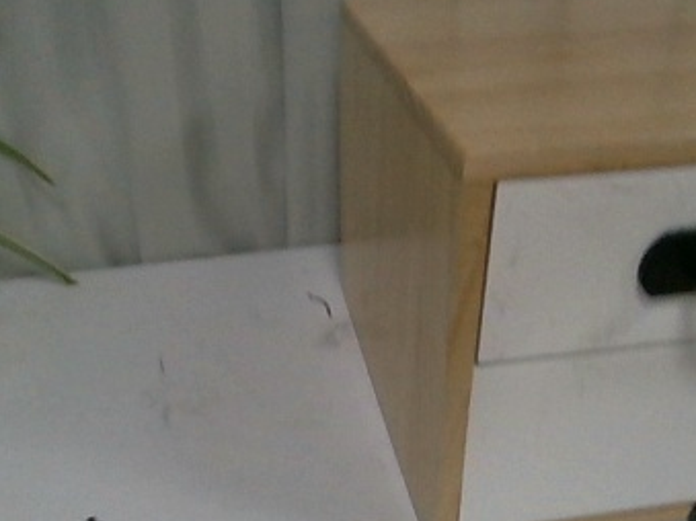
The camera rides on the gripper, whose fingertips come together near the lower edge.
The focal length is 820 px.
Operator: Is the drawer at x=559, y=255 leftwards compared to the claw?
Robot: no
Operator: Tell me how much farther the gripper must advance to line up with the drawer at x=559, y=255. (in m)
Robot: 0.201
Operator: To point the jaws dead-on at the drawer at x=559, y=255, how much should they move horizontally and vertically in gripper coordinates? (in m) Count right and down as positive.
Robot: (0.090, 0.055)
